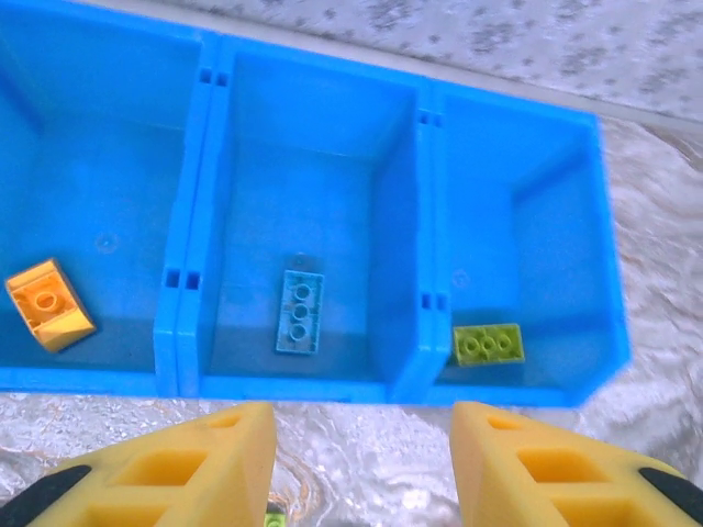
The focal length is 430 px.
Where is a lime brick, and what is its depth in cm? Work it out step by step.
Pixel: (489, 344)
Edges: (485, 325), (486, 364)
Size in the image = √((486 - 485)² + (364 - 325)²) = 39 px
Real size ≈ 3.3 cm
Distance from the camera = focal length · real size / size in the image = 430 · 3.3 / 39 = 36.4 cm
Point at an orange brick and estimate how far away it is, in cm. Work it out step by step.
Pixel: (49, 306)
Edges: (27, 270), (72, 344)
Size in the image = √((72 - 27)² + (344 - 270)²) = 87 px
Real size ≈ 6.1 cm
Distance from the camera = focal length · real size / size in the image = 430 · 6.1 / 87 = 30.1 cm
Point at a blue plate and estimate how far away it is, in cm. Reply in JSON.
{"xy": [299, 311], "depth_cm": 34.6}
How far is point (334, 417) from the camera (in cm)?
35.0
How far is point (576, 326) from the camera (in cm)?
34.4
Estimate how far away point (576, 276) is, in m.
0.351
